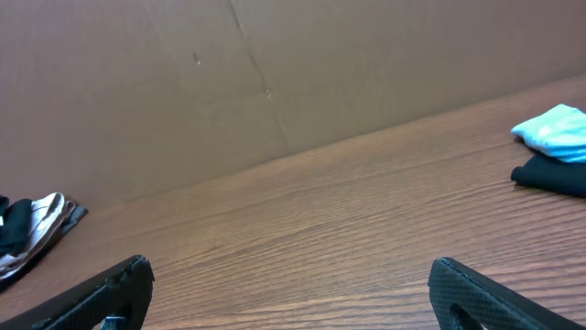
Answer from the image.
[INFO] tool tip to the black garment at pixel 554,175 (cm): 37
